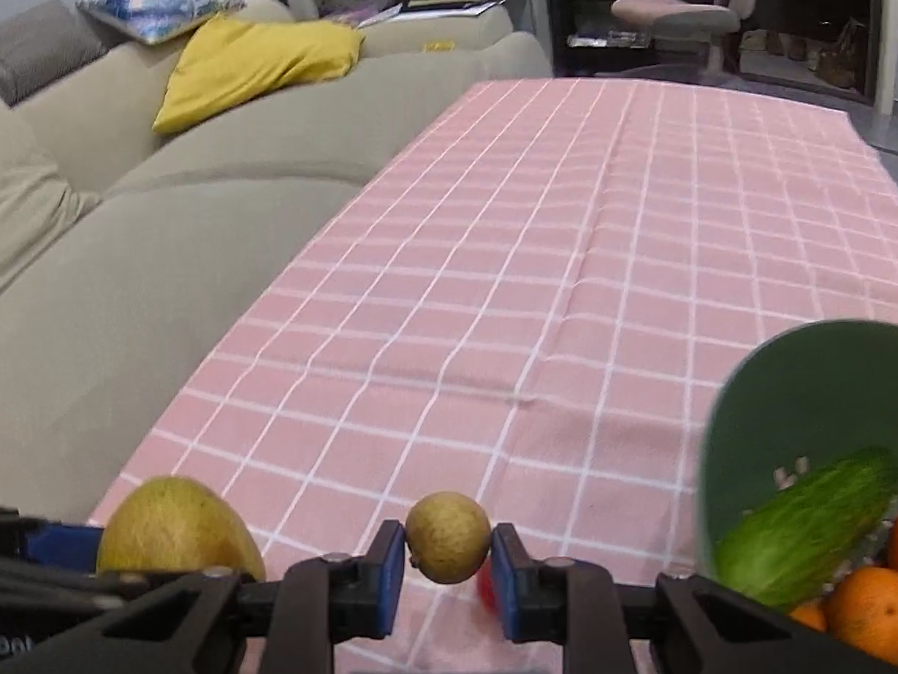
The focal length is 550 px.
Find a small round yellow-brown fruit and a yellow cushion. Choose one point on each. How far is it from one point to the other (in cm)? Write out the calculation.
Small round yellow-brown fruit: at (447, 537), depth ~ 13.2 cm
Yellow cushion: at (252, 64), depth ~ 95.0 cm
Gap across the image ~ 86.8 cm
Depth gap = 95.0 - 13.2 = 81.8 cm
Total distance = sqrt(gap across the image**2 + depth gap**2) = sqrt(86.8**2 + 81.8**2) = 119.3 cm
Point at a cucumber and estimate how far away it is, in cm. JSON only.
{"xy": [809, 528], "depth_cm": 13.9}
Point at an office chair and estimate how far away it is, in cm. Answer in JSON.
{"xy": [685, 17], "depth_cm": 140.9}
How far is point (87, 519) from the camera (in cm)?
31.2
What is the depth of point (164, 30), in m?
0.918
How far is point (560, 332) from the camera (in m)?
0.333
